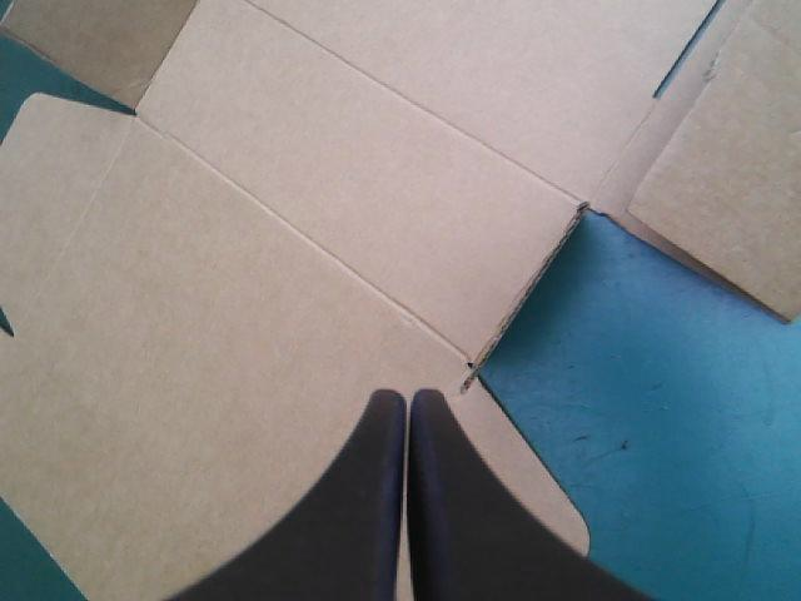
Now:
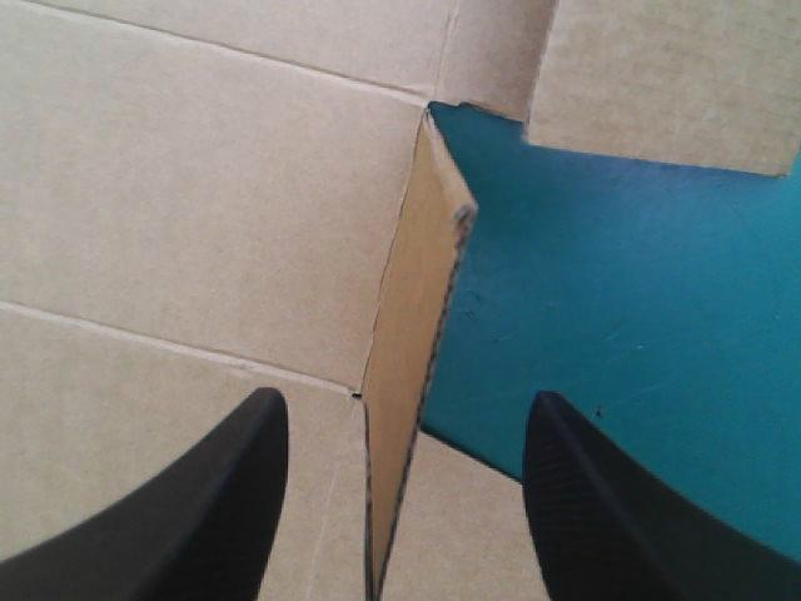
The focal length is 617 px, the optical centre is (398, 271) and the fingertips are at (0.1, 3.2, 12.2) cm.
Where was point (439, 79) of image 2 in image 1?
[594, 196]
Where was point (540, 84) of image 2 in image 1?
[644, 185]
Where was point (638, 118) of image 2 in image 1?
[691, 228]
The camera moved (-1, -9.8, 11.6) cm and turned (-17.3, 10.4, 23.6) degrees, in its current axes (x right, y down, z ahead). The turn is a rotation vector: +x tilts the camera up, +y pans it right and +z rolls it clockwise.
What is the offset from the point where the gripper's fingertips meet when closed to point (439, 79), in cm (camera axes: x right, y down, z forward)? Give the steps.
In image 1: (594, 196)
Lens distortion: small
With the camera's turn undone = (594, 196) rotated by (17.3, -10.4, -23.6) degrees = (404, -52)
Disparity in y = -52 - 79 = -131 px
Pixels from centre = -52 - 271 = -323 px
Depth = (focal length * move down - pixels from centre * move ahead) / disparity = (617 * (-9.8) - (-323) * 11.6) / (-131) = (-6046.6 - (-3746.8)) / (-131) = -2299.8 / (-131) = 17.6 cm
Right of the camera = (x - centre x) * depth / focal length = (439 - 398) * 17.6 / 617 = 1.2 cm
Down from the camera = (y - centre y) * depth / focal length = (79 - 271) * 17.6 / 617 = -5.5 cm
From the fingertips = (right, down, depth) - fingertips = (1.2, -5.5, 17.6) - (0.1, 3.2, 12.2) = (1.1, -8.7, 5.4) cm
Between the fingers? no
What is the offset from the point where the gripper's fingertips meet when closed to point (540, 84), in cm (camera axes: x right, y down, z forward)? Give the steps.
In image 1: (644, 185)
Lens distortion: small
With the camera's turn undone = (644, 185) rotated by (17.3, -10.4, -23.6) degrees = (447, -84)
Disparity in y = -84 - 84 = -168 px
Pixels from centre = -84 - 271 = -355 px
Depth = (focal length * move down - pixels from centre * move ahead) / disparity = (617 * (-9.8) - (-355) * 11.6) / (-168) = (-6046.6 - (-4118)) / (-168) = -1928.6 / (-168) = 11.5 cm
Right of the camera = (x - centre x) * depth / focal length = (540 - 398) * 11.5 / 617 = 2.6 cm
Down from the camera = (y - centre y) * depth / focal length = (84 - 271) * 11.5 / 617 = -3.5 cm
From the fingertips = (right, down, depth) - fingertips = (2.6, -3.5, 11.5) - (0.1, 3.2, 12.2) = (2.5, -6.7, -0.7) cm
Between the fingers? no
